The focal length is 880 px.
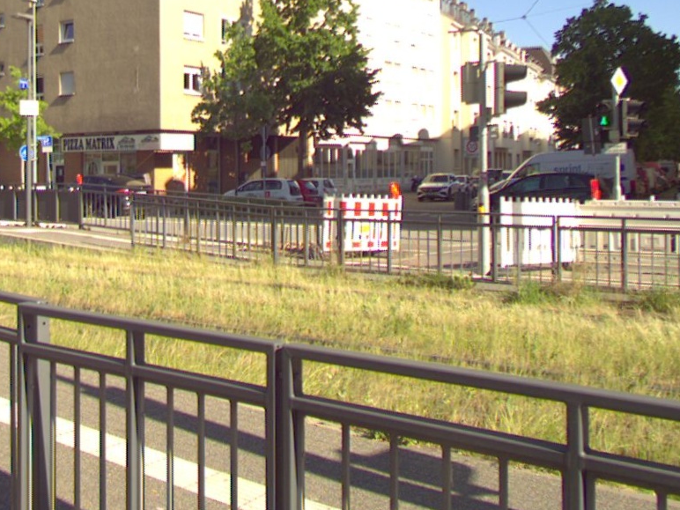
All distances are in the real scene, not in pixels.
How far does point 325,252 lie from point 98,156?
108 feet

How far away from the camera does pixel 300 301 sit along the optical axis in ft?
32.3

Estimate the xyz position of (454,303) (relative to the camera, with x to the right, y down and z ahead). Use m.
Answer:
(1.22, 0.51, 10.50)

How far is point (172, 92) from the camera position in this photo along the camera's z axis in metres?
42.2

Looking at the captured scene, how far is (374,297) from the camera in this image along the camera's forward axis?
10866mm

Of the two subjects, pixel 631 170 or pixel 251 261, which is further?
pixel 631 170

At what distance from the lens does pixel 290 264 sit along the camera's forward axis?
42.4ft

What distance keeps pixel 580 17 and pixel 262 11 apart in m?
24.5

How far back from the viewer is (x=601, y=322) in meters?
9.56

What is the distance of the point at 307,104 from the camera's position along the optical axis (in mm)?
42873

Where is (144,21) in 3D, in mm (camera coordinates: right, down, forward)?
(-9381, -11059, 41508)

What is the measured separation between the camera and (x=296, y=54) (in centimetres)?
4172

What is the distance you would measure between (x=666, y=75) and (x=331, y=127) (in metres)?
21.7

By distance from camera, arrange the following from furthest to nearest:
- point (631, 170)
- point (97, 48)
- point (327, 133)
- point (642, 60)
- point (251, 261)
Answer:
point (642, 60)
point (327, 133)
point (97, 48)
point (631, 170)
point (251, 261)

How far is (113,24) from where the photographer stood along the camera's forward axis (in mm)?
42511

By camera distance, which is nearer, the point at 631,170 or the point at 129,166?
the point at 631,170

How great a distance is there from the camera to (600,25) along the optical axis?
56692 millimetres

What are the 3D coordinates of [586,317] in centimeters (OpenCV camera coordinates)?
(230, 56, 948)

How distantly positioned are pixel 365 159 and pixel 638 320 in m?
55.7

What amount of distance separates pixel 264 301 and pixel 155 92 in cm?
3340

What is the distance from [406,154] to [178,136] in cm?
3201

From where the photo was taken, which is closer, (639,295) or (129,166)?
(639,295)

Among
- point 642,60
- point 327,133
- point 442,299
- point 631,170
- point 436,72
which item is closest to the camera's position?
point 442,299
